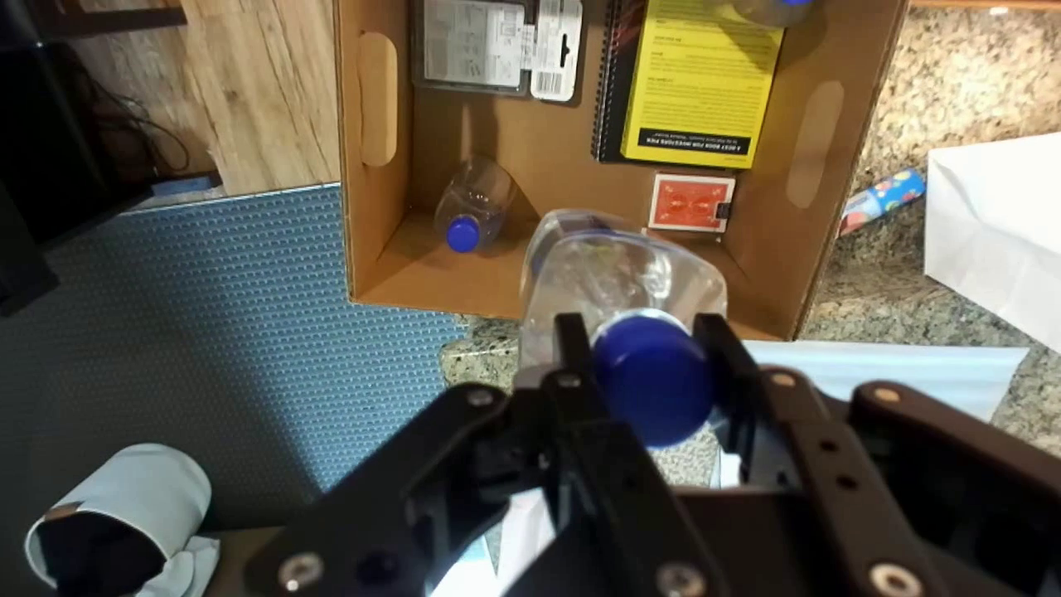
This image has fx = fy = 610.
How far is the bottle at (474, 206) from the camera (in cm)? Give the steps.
True size ≈ 6.6 cm
Endpoints: (443, 192), (504, 219)
Apparent size = √((504 − 443)² + (219 − 192)²) = 67 px
Depth = focal length × true size ÷ apparent size = 610 × 6.6 ÷ 67 = 60.1 cm
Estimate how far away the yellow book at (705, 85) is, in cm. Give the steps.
True size ≈ 14.1 cm
Endpoints: (635, 73), (768, 96)
Apparent size = √((768 − 635)² + (96 − 73)²) = 135 px
Depth = focal length × true size ÷ apparent size = 610 × 14.1 ÷ 135 = 63.7 cm
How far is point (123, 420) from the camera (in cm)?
196.1
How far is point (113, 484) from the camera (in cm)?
182.5
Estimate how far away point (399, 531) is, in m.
0.09
